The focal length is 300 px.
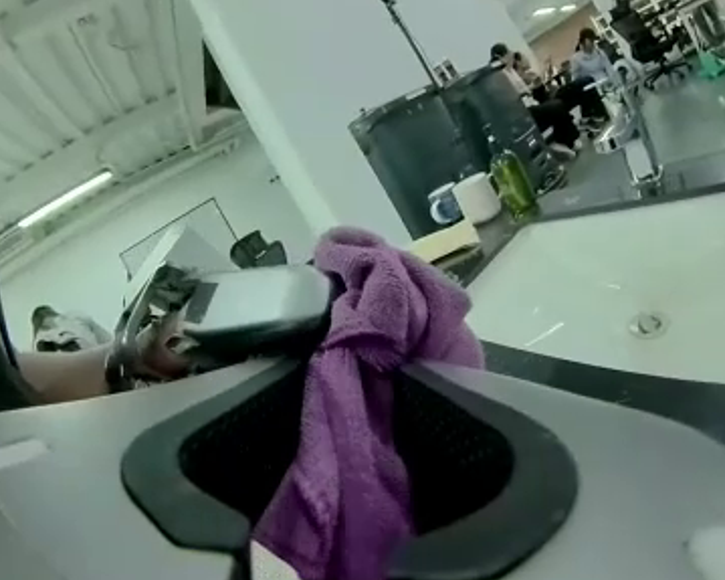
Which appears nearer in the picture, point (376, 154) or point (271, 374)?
point (271, 374)

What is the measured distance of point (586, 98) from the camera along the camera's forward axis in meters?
2.32

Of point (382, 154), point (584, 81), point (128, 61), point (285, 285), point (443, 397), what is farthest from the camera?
point (584, 81)

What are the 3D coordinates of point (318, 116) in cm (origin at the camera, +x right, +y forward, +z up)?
(-16.0, 96.9, 61.7)

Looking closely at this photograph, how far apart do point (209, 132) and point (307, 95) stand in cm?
308.6

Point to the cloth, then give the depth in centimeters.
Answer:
(376, 366), 10.7 centimeters

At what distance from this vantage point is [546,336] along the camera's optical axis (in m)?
0.29

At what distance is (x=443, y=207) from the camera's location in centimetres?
69.2

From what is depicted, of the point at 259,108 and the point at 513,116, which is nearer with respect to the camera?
the point at 259,108

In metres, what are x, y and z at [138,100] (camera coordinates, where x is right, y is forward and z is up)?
(-2.184, 2.132, 1.703)

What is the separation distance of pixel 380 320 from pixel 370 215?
1.03 m

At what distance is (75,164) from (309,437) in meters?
3.62

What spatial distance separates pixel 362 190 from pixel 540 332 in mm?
887

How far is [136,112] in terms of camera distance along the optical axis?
2.26 m

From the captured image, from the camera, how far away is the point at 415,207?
1.40m

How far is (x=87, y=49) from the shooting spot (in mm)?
1219

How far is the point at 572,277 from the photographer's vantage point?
1.130 ft

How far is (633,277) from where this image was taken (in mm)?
275
